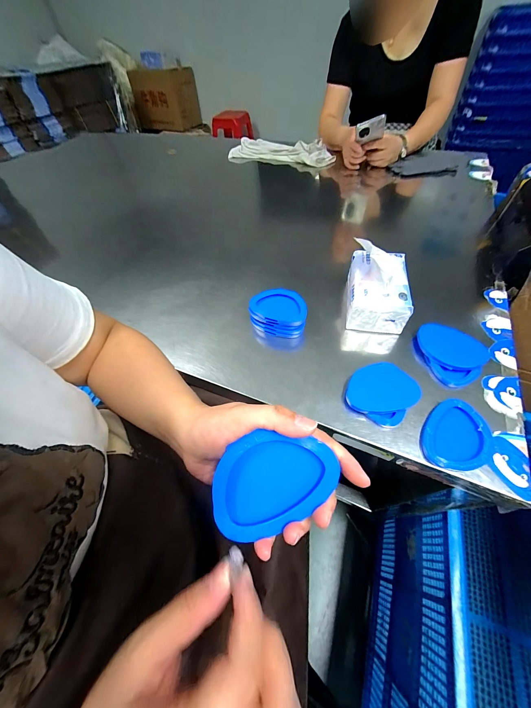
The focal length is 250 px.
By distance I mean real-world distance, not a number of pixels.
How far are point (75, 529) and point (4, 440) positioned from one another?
3.21 inches

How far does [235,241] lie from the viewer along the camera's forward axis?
1.627 m

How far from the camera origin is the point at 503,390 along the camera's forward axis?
35.3 centimetres

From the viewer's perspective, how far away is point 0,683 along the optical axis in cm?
12.9

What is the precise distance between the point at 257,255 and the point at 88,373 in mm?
1629

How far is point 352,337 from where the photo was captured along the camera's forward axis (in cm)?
45.0

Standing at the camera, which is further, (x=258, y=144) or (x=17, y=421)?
(x=258, y=144)

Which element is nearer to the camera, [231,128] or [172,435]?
[172,435]

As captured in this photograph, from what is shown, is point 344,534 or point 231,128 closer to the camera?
point 344,534

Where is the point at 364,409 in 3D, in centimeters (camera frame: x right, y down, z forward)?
(13.3, 7.5, 34.4)

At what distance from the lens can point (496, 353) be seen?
1.276ft

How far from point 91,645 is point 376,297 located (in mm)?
482

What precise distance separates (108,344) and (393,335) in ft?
1.364

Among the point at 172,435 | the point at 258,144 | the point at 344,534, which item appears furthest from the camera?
the point at 258,144

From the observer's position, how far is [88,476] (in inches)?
7.53

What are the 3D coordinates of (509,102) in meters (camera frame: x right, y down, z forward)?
(1.333, -1.375, 1.391)

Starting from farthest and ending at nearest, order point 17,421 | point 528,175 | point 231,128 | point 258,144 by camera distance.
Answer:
point 231,128 > point 258,144 > point 528,175 > point 17,421

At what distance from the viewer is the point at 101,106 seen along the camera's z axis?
5.690 ft

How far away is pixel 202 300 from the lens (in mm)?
507

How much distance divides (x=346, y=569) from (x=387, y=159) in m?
1.270

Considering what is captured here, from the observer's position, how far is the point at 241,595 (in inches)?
5.58

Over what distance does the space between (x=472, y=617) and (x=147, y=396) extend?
110.7 centimetres

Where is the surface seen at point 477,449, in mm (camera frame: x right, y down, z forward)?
(255, 115, 307)
